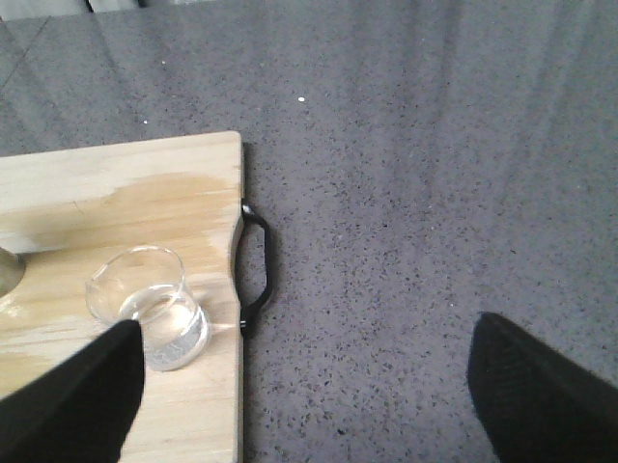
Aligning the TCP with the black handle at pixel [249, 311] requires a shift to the left.
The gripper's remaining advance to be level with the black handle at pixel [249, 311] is 16.2 cm.
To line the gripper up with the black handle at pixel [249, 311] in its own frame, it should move 3.8 cm to the left and 8.7 cm down.
